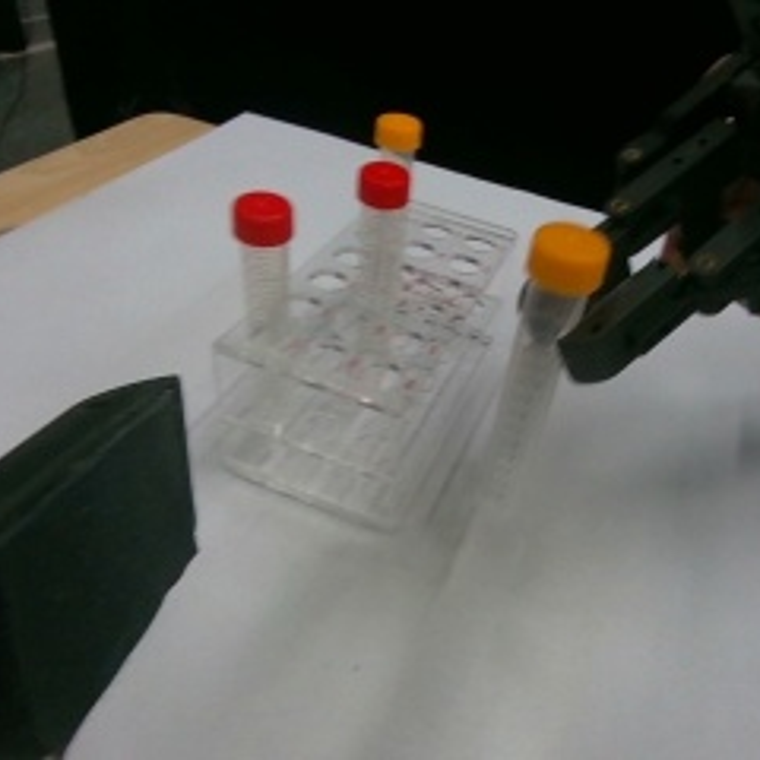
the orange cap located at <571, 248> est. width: 20 mm
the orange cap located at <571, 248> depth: 182 mm
